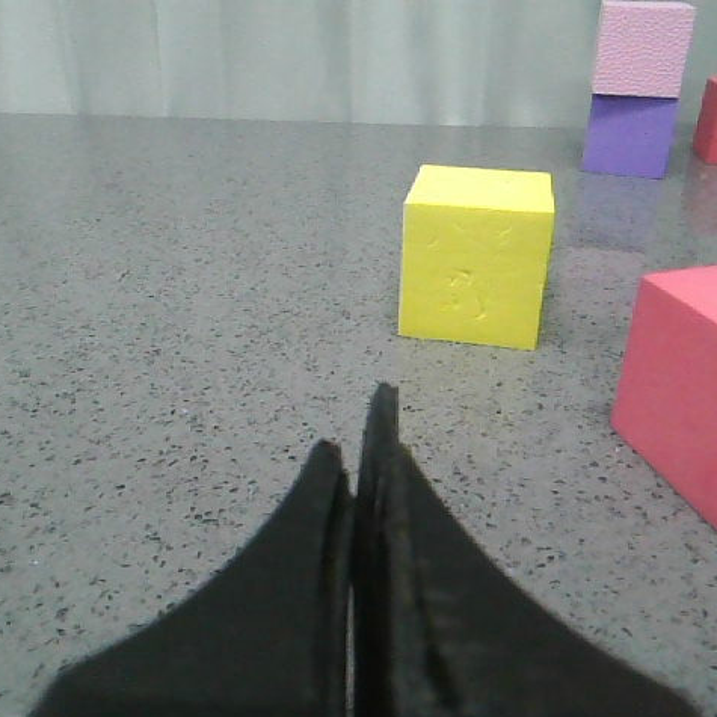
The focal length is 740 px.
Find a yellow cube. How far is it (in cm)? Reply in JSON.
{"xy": [479, 225], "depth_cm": 29.7}
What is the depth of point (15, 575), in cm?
19.9
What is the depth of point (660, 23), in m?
0.51
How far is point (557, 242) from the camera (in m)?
0.44
